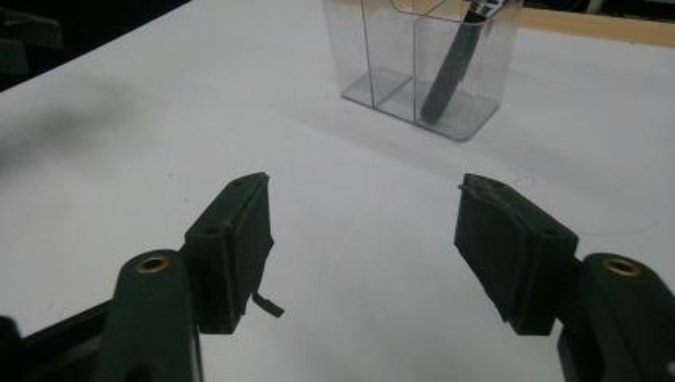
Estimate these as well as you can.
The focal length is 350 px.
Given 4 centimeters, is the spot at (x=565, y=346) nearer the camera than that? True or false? false
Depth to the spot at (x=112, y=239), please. 24.4 centimeters
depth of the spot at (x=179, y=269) 6.7 centimeters
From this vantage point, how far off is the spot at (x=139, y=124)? 34.2 centimeters
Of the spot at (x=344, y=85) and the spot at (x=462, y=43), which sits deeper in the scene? the spot at (x=344, y=85)
